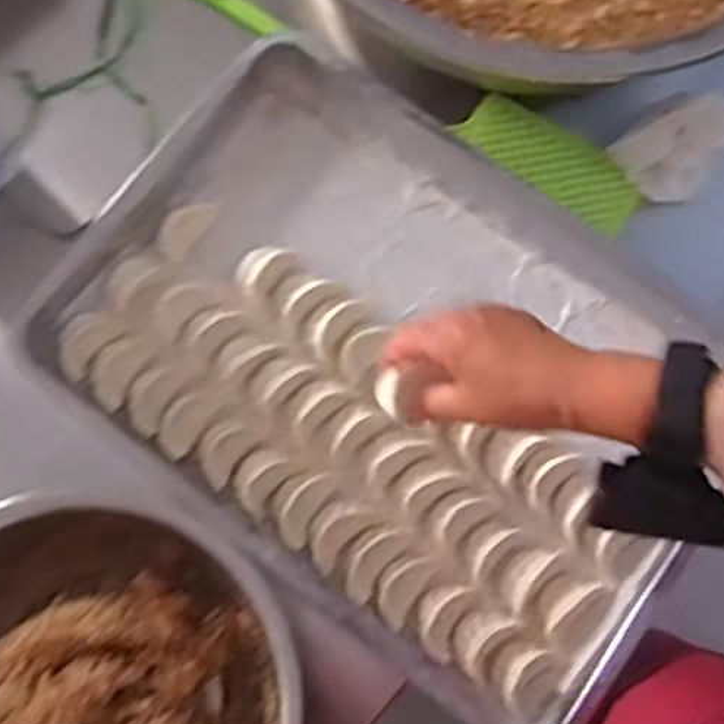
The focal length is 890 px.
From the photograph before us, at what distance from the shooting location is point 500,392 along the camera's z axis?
1.516 ft

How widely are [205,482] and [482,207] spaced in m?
0.308

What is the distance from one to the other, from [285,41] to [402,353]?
315mm

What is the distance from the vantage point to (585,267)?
700 mm

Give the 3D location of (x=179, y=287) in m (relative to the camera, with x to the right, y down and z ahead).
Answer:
(-0.141, -0.057, 0.688)

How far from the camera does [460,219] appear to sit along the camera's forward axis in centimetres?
72.7

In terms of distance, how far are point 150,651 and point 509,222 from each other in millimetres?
415

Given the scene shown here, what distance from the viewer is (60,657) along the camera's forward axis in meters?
0.584

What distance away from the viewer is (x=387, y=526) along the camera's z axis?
0.656 m

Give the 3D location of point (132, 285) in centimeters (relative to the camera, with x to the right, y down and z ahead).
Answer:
(-17.8, -6.0, 69.2)

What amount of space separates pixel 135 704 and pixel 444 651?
214mm

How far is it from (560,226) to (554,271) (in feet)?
0.148

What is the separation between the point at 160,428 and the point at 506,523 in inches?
10.50

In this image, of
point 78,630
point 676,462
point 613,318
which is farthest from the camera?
point 613,318

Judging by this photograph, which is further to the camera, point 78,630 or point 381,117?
point 381,117

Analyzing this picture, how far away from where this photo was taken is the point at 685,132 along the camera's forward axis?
71.6cm

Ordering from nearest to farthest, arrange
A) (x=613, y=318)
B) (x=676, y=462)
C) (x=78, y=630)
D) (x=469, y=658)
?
1. (x=676, y=462)
2. (x=78, y=630)
3. (x=469, y=658)
4. (x=613, y=318)

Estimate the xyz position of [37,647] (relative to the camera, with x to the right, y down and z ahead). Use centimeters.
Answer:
(-20.9, 18.4, 58.0)

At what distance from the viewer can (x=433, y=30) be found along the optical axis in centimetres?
61.2

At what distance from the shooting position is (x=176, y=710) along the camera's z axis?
598mm

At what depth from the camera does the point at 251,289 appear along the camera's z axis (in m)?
0.685

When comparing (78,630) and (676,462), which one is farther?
(78,630)

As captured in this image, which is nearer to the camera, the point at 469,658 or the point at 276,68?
the point at 469,658
